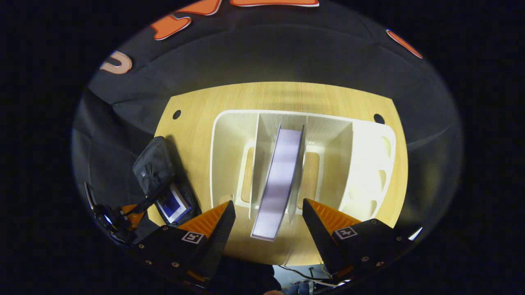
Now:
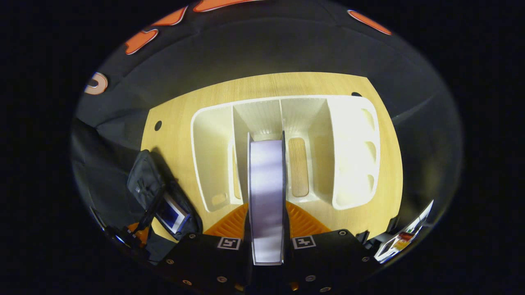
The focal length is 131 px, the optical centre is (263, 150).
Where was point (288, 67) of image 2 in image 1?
[317, 78]
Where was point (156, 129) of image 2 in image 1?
[174, 118]
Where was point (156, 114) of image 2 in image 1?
[176, 102]
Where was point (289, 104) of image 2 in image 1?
[315, 120]
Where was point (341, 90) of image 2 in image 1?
[365, 112]
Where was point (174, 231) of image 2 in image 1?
[171, 220]
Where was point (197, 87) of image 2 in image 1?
[223, 83]
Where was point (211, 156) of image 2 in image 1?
[227, 157]
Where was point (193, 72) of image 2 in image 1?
[221, 69]
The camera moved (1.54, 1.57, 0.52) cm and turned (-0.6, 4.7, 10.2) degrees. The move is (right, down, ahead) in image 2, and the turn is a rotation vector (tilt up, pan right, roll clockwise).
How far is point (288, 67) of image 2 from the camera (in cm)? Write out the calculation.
In image 1: (317, 78)
Lens distortion: too large to triangulate
Estimated depth ≈ 34.1 cm
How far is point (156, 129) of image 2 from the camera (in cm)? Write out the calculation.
In image 1: (174, 118)
Lens distortion: too large to triangulate
Estimated depth ≈ 46.0 cm
